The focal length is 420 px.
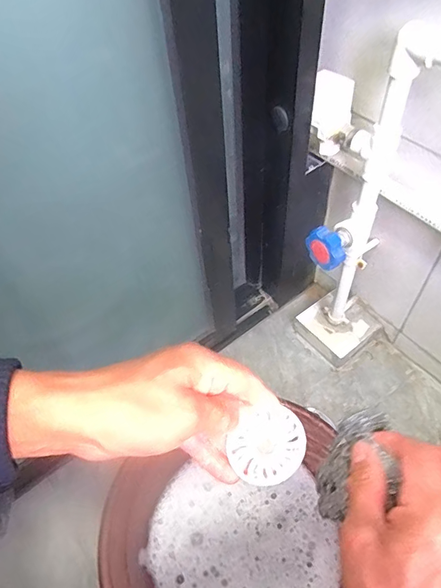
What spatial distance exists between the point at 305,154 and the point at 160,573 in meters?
0.560

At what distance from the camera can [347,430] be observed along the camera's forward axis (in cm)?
31.3

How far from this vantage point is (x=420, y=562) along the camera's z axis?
22.2 cm

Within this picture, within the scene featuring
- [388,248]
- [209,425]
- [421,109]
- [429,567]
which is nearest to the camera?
[429,567]

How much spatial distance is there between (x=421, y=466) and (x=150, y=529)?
424 mm

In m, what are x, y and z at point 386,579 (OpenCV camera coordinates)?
(0.090, 0.154, 0.227)

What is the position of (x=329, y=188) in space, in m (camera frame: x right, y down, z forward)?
(0.161, -0.155, 0.620)

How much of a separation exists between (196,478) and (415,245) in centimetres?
43.8

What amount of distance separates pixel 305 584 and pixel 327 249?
1.348ft

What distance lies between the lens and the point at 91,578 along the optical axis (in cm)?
53.6

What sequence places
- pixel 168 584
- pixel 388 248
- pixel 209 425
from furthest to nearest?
pixel 388 248 > pixel 168 584 > pixel 209 425

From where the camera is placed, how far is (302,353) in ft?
2.366

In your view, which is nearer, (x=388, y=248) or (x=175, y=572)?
(x=175, y=572)

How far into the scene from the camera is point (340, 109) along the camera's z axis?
1.597ft

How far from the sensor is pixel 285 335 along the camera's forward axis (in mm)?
747

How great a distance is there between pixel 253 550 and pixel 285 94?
56.0 cm

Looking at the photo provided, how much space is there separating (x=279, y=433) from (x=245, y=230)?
0.398 meters

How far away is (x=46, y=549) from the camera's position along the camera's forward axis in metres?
0.569

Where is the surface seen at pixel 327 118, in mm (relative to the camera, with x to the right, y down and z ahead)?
(125, -205, 492)

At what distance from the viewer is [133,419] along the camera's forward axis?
0.247 metres

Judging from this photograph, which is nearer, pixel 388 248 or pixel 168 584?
pixel 168 584

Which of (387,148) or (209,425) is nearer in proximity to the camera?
(209,425)

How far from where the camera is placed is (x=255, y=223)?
654mm
